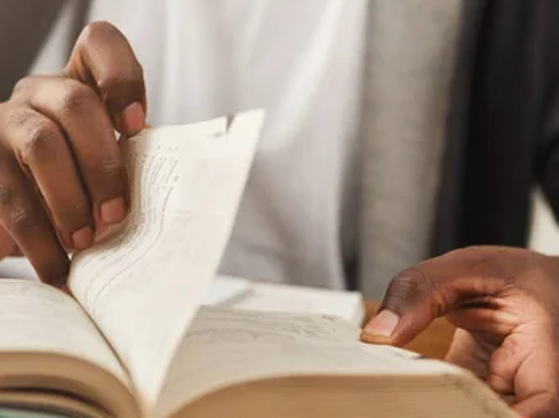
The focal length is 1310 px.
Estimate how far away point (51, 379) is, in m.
0.41
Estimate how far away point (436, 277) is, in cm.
52.6
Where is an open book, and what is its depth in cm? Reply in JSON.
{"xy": [138, 345], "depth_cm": 41.9}
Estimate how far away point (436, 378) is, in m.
0.42
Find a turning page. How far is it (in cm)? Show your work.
Location: (166, 242)
Edge pixels: (120, 358), (221, 119)
Span in the image = sqrt((221 - 120)**2 + (358 - 119)**2) = 259 px
Real span ~ 9.2 cm
Distance from the camera = focal length * real span / span in the image = 1310 * 9.2 / 259 = 46.5 cm
